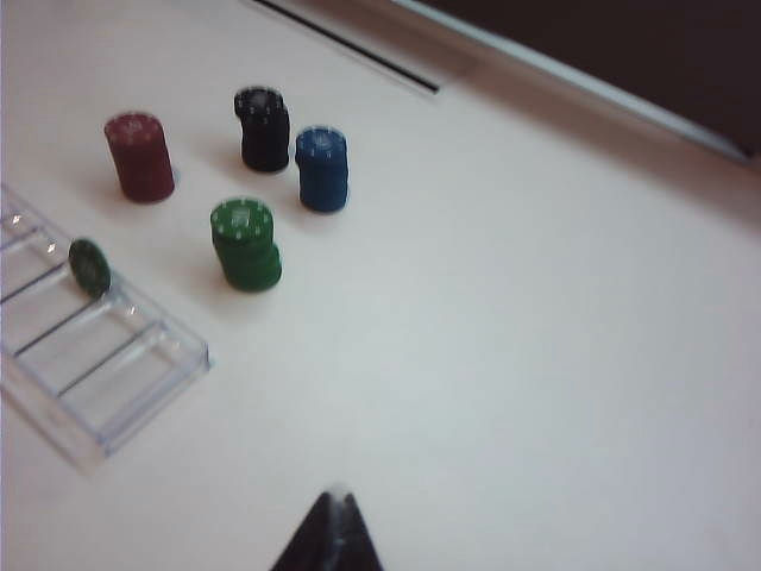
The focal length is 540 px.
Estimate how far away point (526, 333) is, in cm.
38.9
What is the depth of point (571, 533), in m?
0.303
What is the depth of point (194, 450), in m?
0.302
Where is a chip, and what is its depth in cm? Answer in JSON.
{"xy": [89, 267], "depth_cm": 34.5}
